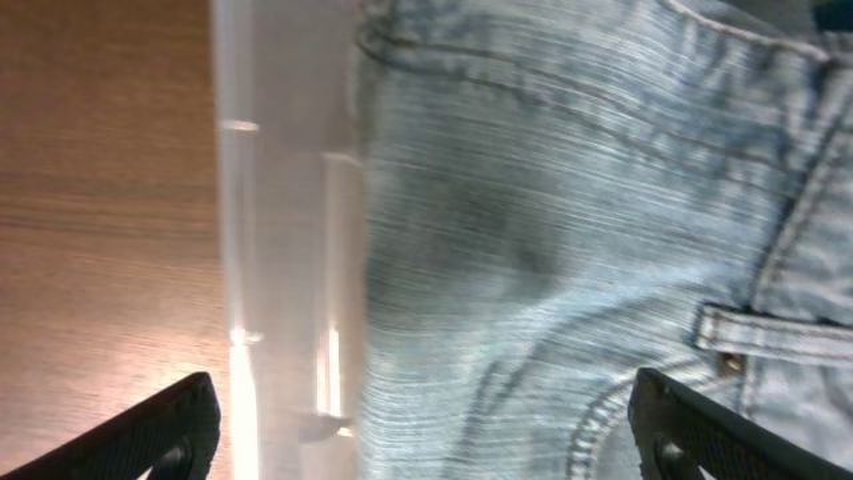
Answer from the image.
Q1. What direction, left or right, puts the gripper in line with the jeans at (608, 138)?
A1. The answer is right.

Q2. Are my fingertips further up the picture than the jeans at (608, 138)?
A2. No.

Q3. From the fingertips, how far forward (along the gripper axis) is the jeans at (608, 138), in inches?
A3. About 5.3 in, forward only.

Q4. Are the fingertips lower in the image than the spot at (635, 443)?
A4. No.

